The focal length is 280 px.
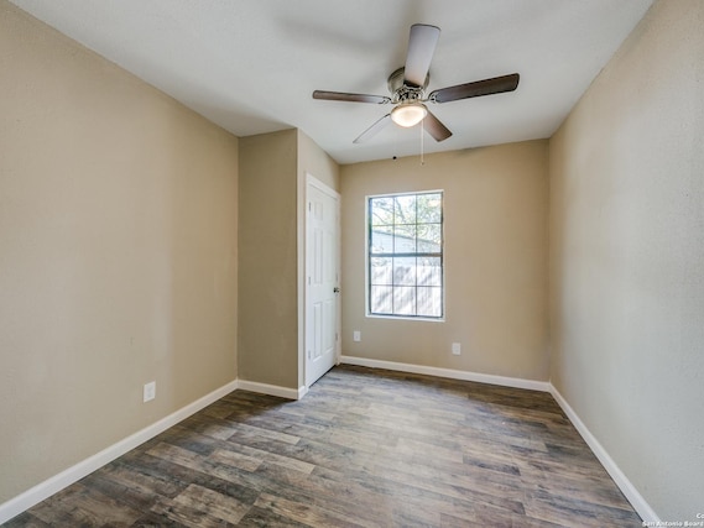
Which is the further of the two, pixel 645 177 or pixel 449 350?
pixel 449 350

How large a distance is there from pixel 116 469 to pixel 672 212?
3276mm

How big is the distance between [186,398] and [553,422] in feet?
9.83

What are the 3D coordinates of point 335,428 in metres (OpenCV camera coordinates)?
(-0.12, 1.27, 2.20)

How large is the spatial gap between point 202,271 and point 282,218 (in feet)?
2.81

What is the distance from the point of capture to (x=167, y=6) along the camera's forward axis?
143cm

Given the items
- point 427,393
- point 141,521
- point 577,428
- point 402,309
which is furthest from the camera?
point 402,309

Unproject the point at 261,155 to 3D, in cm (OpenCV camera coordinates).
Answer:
(-89, -108, 281)

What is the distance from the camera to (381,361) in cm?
345

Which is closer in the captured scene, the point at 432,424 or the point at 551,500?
the point at 551,500

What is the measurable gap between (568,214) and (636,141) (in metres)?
0.97

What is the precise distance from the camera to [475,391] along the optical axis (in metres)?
2.83

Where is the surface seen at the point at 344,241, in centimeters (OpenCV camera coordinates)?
(-9, -29, 364)

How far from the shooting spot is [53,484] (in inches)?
61.2

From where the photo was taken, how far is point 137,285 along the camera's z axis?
1.99 meters

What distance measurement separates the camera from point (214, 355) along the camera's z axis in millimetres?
2629

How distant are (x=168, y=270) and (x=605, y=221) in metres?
3.10

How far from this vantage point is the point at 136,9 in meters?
1.45

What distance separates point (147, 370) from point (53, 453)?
584 mm

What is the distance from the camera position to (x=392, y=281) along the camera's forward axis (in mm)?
3561

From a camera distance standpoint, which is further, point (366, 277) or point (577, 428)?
point (366, 277)

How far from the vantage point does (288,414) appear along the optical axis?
2.39 metres

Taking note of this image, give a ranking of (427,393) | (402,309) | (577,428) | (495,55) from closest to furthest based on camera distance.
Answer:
(495,55) < (577,428) < (427,393) < (402,309)
